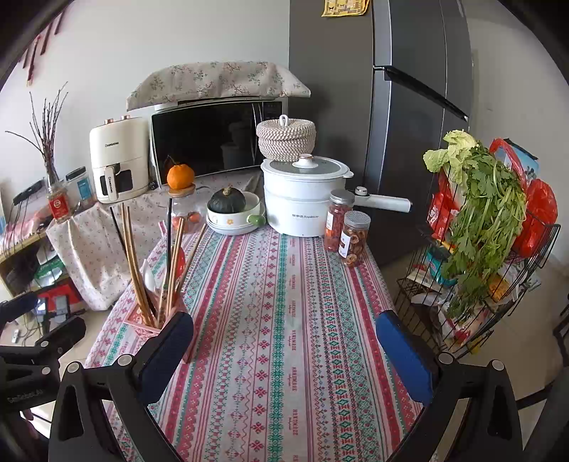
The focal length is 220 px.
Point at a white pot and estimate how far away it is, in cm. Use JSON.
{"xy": [302, 199], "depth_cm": 50.0}
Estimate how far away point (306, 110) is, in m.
0.803
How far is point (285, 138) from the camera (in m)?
0.500
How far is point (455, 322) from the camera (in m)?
0.356
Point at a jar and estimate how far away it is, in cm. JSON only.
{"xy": [185, 206], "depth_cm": 56.9}
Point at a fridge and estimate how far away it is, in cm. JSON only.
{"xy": [409, 89], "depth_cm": 46.9}
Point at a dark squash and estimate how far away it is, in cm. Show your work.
Location: (231, 210)
Edges: (209, 199), (245, 199)
Size in pixels = 245 - 209 = 36 px
Real size ≈ 9.8 cm
Distance from the camera = focal length * real size / size in pixels = 220 * 9.8 / 36 = 59.9 cm
